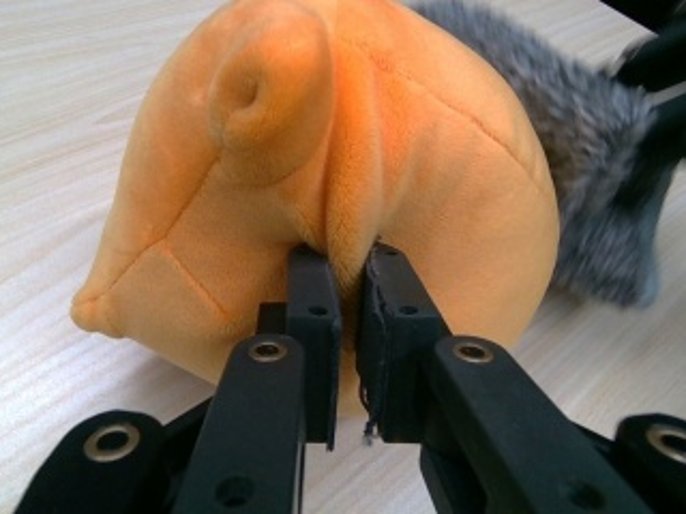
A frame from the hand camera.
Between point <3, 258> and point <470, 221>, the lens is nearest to point <470, 221>.
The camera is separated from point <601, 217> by 7.1 in.
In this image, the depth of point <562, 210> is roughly 6.9 in.
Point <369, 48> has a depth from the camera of 3.7 in.
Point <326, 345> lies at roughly 3.1 in from the camera.
